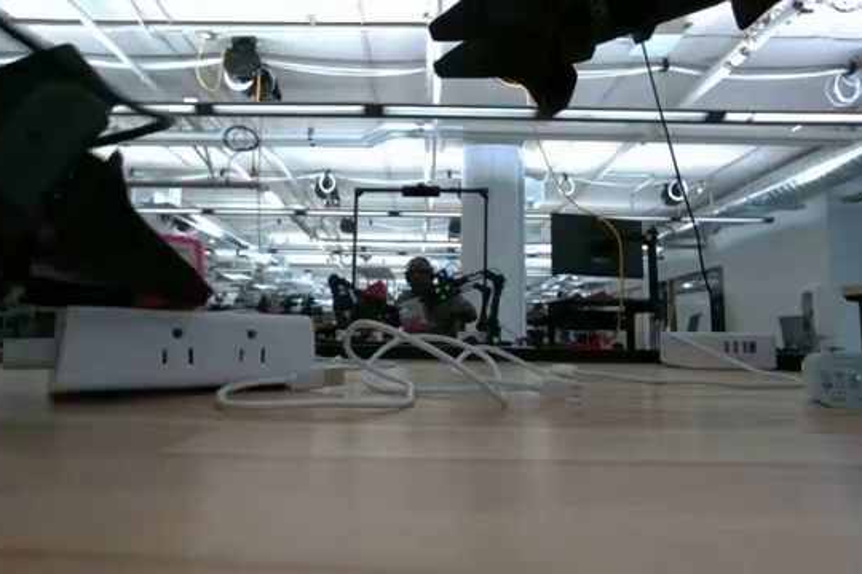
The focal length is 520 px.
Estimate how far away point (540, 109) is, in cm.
41.5
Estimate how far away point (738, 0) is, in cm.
34.5
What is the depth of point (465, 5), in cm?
32.1
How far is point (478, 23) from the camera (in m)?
0.32
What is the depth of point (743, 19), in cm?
34.6
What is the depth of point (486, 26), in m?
0.32
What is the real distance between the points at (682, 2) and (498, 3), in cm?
12.0
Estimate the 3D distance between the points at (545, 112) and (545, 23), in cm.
11.8
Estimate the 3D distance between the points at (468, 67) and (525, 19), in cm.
6.8
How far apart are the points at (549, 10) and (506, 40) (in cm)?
8.0
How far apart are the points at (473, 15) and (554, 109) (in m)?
0.13
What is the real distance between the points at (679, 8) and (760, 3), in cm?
4.8
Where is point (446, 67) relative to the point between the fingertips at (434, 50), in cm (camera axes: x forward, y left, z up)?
1.9, -0.9, -0.4
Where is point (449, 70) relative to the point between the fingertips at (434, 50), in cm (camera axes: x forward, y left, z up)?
1.8, -1.1, -0.7
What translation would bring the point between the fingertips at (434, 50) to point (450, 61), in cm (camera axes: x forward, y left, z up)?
1.9, -1.2, 0.1
